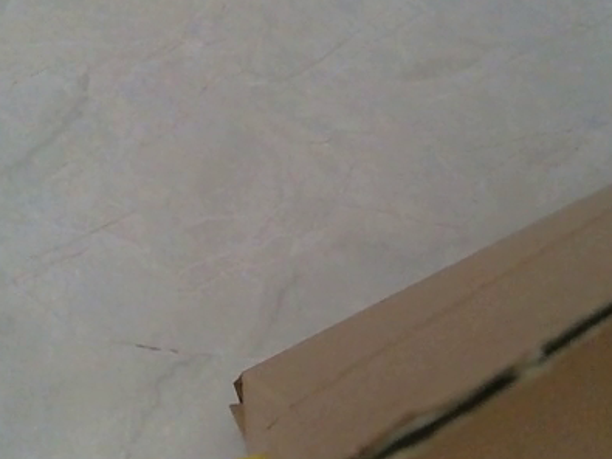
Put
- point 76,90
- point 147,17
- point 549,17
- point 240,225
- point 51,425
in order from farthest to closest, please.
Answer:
point 549,17 > point 147,17 > point 76,90 > point 240,225 > point 51,425

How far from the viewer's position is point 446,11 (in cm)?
32.8

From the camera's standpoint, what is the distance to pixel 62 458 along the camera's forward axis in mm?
222

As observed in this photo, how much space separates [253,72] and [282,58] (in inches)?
0.67

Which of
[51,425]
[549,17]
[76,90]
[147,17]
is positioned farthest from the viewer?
[549,17]

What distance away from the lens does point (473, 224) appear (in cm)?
27.8

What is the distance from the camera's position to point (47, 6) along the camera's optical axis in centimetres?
30.9

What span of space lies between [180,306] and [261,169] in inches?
2.88

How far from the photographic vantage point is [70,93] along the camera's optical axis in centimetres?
28.9

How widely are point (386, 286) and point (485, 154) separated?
0.084 metres

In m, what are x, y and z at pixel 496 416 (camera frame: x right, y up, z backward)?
(0.073, -0.071, -0.231)

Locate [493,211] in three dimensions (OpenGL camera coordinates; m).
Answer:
(0.085, 0.008, -0.281)

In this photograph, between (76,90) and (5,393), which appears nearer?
(5,393)

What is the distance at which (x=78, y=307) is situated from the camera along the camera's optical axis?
0.808 feet

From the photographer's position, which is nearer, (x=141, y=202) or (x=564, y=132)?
(x=141, y=202)

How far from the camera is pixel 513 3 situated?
0.334 metres

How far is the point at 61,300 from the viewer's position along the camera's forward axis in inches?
9.72

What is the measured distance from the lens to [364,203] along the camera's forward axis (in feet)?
0.910

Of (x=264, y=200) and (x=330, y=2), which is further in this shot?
(x=330, y=2)

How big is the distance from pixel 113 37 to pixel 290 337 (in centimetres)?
17.5

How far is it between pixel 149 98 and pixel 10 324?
0.401 feet

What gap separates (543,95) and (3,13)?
0.901ft

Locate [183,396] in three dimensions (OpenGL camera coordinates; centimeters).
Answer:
(-4.8, -6.6, -23.5)
